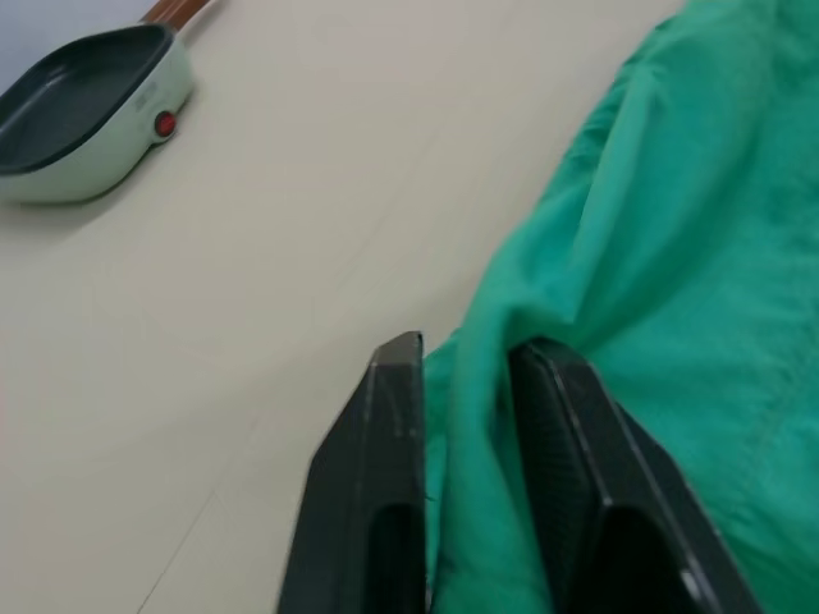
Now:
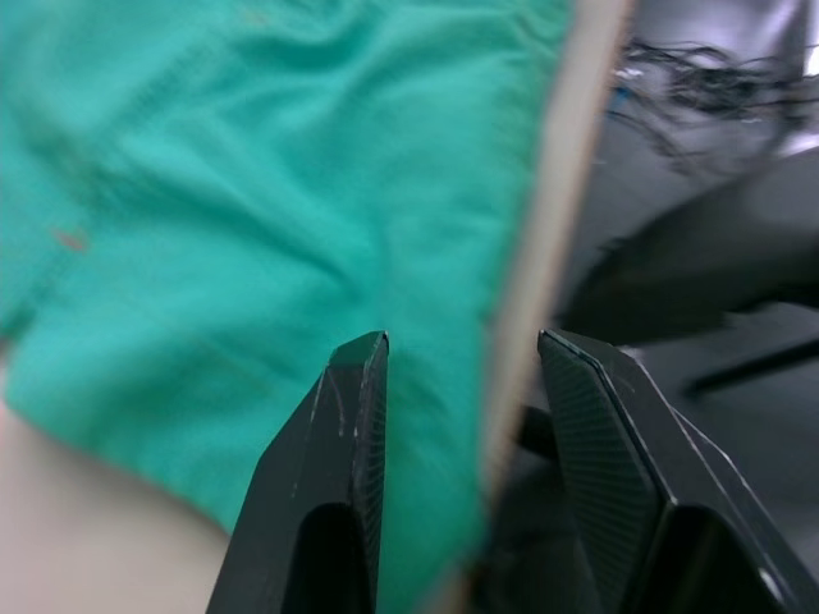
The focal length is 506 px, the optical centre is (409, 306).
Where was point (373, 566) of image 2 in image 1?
on the gripper
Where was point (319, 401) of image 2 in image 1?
on the gripper
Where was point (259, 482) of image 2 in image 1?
on the gripper
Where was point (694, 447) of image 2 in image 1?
on the gripper
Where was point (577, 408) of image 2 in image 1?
on the gripper
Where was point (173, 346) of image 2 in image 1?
out of view
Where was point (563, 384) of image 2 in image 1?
on the gripper
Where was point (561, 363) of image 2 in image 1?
on the gripper
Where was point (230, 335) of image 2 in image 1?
out of view
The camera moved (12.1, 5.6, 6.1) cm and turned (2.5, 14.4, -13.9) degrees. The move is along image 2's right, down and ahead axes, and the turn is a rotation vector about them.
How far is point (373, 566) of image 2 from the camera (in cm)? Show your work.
In image 1: it moves with the camera, so can't triangulate
Depth by eye ≈ 6.8 cm
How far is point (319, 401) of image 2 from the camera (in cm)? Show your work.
In image 1: it moves with the camera, so can't triangulate
Depth by eye ≈ 7.3 cm
